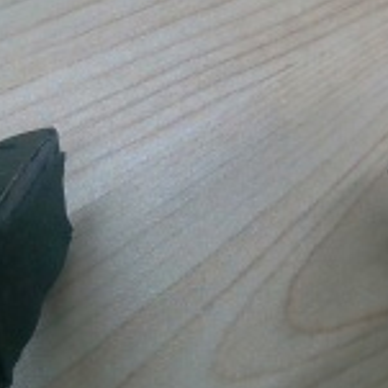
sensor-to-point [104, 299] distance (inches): 4
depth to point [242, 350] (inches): 4
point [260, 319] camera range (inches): 4
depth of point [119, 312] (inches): 4
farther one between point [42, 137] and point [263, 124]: point [263, 124]
